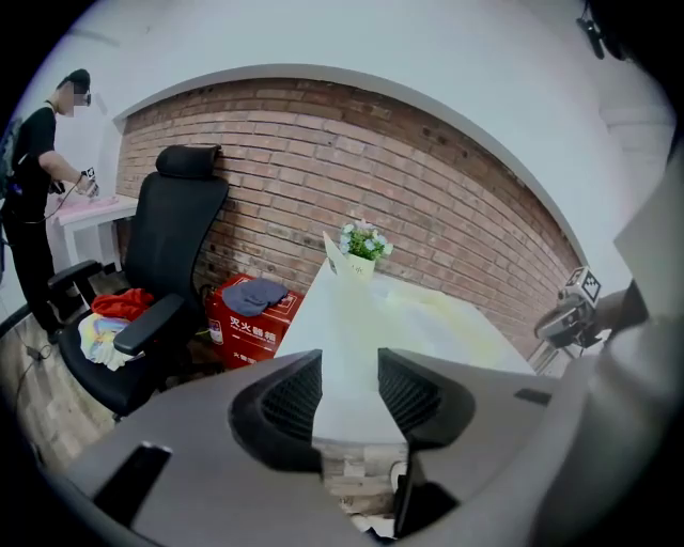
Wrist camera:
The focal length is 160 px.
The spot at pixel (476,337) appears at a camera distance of 45 centimetres.
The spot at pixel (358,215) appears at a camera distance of 62 centimetres.
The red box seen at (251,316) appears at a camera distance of 57 centimetres.
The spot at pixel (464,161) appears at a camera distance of 51 centimetres.
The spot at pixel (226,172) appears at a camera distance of 56 centimetres.
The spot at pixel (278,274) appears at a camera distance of 73 centimetres.
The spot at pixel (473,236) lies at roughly 63 centimetres from the camera.
